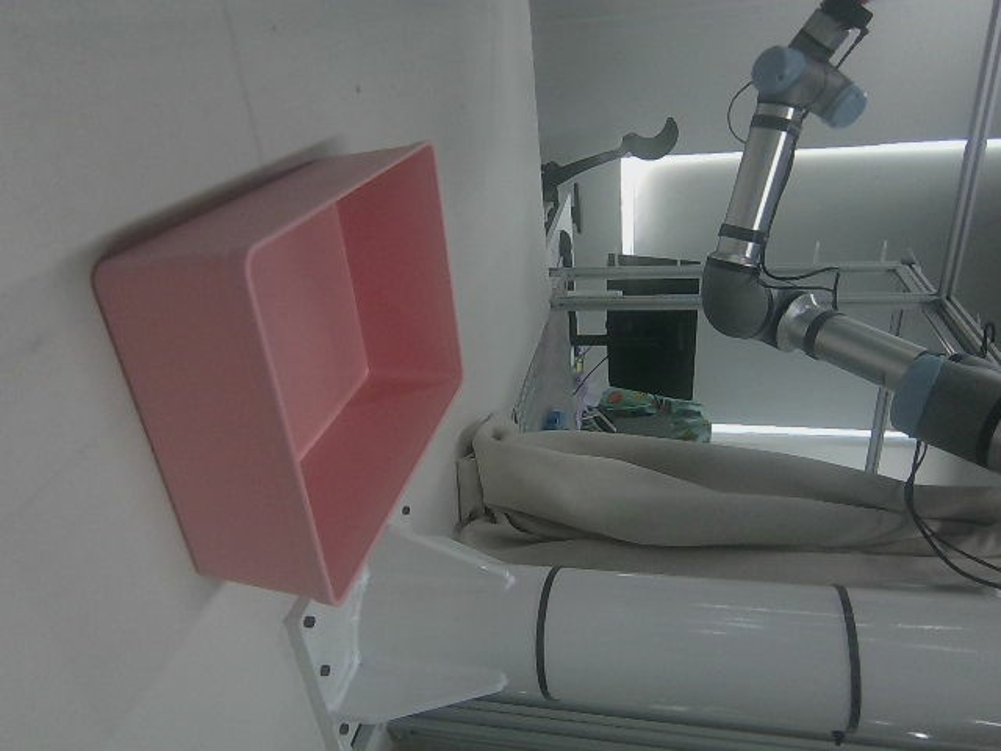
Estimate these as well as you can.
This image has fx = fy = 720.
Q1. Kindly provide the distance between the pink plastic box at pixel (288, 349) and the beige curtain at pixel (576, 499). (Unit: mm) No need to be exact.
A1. 541 mm

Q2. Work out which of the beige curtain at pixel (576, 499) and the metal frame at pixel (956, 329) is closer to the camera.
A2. The beige curtain

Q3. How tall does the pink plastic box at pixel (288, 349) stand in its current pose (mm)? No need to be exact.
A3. 100 mm

